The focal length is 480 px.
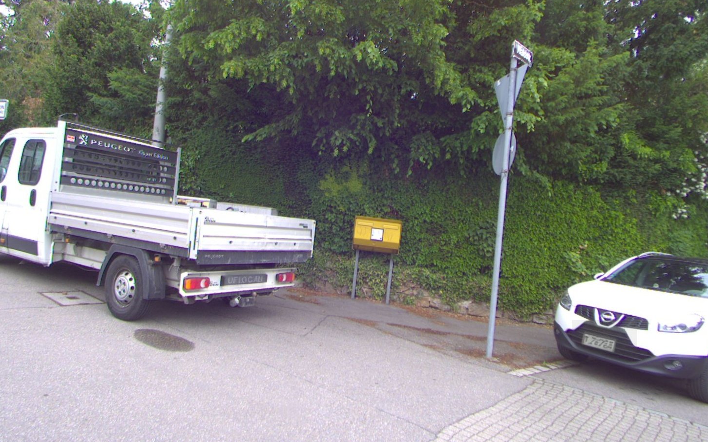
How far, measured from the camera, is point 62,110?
1106 cm

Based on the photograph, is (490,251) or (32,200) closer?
(32,200)

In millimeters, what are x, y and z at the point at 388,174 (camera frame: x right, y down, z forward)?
(640, -841, 9057)

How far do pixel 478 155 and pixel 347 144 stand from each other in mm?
2340

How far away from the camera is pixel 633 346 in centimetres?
560

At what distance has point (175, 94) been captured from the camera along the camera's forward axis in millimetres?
10045

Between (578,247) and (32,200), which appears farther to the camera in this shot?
(578,247)

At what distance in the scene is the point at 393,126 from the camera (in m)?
8.37

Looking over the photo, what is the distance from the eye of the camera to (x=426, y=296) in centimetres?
917

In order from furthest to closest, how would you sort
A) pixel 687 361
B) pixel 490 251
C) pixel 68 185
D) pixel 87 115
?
pixel 87 115, pixel 490 251, pixel 68 185, pixel 687 361

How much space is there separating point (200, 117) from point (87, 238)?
4372 mm

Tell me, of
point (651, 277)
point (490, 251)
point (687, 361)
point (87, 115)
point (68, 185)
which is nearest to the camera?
point (687, 361)

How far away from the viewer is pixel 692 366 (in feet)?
17.7

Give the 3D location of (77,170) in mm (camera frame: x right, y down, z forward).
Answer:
(-3782, -672, 6393)

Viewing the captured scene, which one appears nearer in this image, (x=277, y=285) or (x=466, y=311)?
(x=277, y=285)

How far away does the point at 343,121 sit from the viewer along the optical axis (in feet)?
27.3

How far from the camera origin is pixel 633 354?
5.83 metres

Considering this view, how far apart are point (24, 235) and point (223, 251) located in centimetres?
347

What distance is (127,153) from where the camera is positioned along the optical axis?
7.05 meters

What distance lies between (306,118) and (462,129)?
2816 mm

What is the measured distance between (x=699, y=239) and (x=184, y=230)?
10785 millimetres

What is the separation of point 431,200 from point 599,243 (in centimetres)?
332

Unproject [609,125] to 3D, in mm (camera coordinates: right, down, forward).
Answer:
(4539, -1638, 8823)
